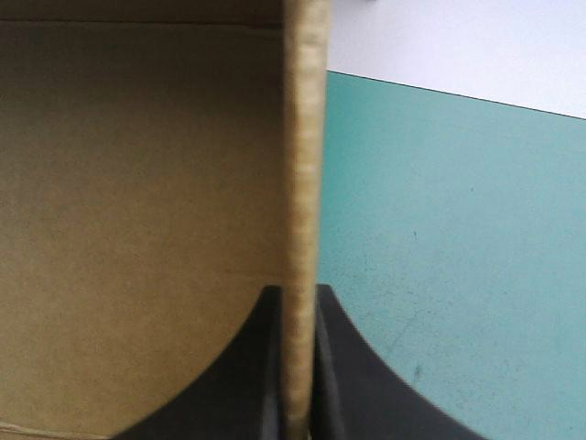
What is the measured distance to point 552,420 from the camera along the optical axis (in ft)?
1.316

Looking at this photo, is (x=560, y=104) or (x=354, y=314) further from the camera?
(x=560, y=104)

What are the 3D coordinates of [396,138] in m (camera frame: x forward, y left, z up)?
(0.580, -0.133, 0.077)

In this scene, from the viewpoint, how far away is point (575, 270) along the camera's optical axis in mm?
466

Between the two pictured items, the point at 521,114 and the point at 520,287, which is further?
the point at 521,114

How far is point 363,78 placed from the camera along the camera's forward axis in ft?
2.093

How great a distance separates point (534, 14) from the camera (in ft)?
1.934

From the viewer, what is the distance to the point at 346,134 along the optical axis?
595 millimetres

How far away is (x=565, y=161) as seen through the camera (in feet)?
1.747

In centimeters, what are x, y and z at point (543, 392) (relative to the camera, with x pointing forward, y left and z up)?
(41.3, -22.8, -17.5)

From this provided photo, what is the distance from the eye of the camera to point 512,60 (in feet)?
1.950

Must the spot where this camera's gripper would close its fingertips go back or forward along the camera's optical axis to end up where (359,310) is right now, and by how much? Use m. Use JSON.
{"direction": "forward", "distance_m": 0.350}

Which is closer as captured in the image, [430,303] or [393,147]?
[430,303]

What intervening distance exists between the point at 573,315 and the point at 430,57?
1.208 feet

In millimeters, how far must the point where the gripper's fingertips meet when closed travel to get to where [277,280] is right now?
62

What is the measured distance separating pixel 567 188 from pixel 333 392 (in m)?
0.536

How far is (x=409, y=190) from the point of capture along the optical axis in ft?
1.768

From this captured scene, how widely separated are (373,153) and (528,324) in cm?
25.5

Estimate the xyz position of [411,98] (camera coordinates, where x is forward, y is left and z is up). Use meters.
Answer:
(0.612, -0.161, 0.135)

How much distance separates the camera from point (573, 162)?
53.1 centimetres

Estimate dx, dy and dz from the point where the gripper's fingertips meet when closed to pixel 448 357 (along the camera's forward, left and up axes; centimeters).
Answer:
(31.6, -14.9, -12.1)

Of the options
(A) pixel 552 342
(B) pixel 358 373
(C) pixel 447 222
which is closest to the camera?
(B) pixel 358 373

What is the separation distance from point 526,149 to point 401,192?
0.160 m

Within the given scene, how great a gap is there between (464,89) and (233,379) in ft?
1.994

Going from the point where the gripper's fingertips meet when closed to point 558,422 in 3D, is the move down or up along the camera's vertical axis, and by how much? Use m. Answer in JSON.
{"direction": "down", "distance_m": 0.164}

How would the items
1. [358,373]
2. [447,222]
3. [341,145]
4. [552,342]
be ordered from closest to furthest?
[358,373] → [552,342] → [447,222] → [341,145]

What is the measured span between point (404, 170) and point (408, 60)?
18.0cm
